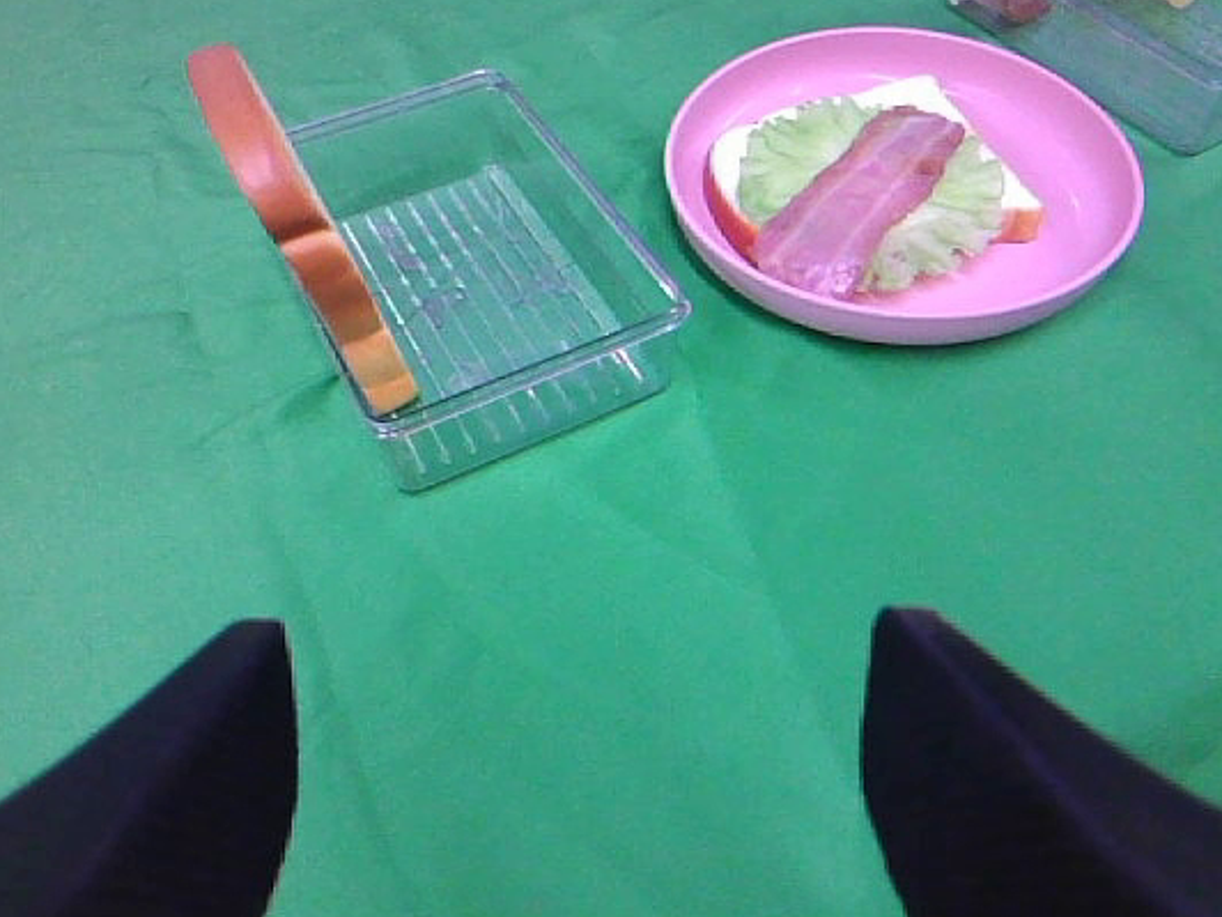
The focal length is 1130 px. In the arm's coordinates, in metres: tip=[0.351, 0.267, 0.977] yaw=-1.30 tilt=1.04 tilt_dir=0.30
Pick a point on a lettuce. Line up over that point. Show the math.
Lettuce: at (791, 148)
Spot straight below the gripper: below the image
Error right in the image ~ 0.095 m
Error up in the image ~ 0.362 m
Image right, in the arm's axes = (cos(yaw), sin(yaw)) = (cos(-1.30), sin(-1.30)) = (0.267, -0.964)
Image up, in the arm's axes = (-sin(yaw), cos(yaw)) = (0.964, 0.267)
Move = error right * image right + error up * image up = 0.095 * (0.267, -0.964) + 0.362 * (0.964, 0.267) = (0.374, 0.005) m
Target = tip + move = (0.351, 0.267) + (0.374, 0.005) = (0.725, 0.272) m
Distance to move = sqrt(0.374**2 + 0.005**2) = 0.374 m
Lined up before the move (within 0.02 m)? 0.374 >= 0.02, so no
